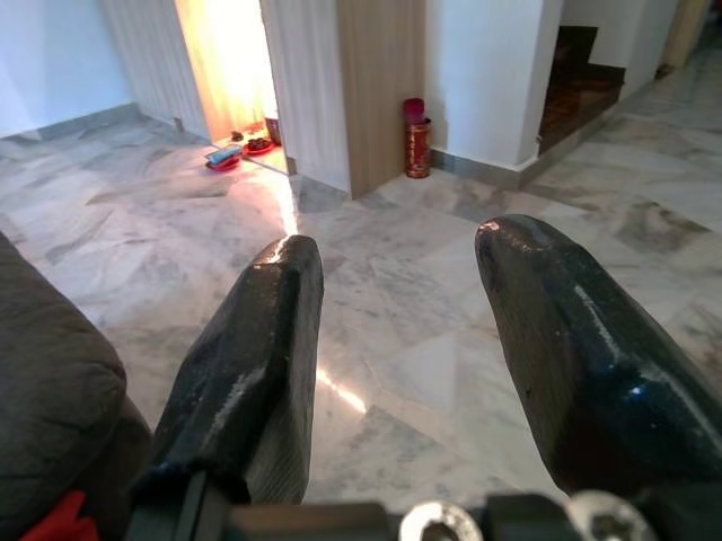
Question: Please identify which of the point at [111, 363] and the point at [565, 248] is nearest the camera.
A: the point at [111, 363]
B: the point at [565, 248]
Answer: B

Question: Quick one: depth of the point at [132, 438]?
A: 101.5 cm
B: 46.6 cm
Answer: B

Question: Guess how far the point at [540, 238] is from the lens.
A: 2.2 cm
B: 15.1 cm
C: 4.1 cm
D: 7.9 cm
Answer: D

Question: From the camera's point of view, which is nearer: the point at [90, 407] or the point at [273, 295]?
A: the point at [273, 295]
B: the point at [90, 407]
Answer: A

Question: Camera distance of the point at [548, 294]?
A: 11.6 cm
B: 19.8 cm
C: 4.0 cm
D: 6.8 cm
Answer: D

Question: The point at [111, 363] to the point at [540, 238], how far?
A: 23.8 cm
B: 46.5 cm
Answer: B

